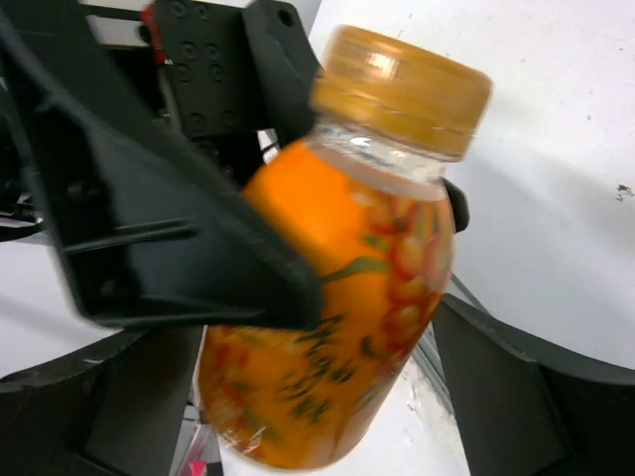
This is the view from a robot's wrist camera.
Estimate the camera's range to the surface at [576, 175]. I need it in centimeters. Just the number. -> 24.5
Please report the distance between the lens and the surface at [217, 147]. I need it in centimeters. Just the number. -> 15.1
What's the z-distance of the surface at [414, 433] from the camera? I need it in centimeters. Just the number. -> 32.3
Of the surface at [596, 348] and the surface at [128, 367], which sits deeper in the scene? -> surface at [596, 348]
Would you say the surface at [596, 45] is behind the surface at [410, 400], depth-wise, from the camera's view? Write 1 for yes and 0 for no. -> 0
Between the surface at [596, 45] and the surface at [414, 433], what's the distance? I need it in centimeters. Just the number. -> 31.2
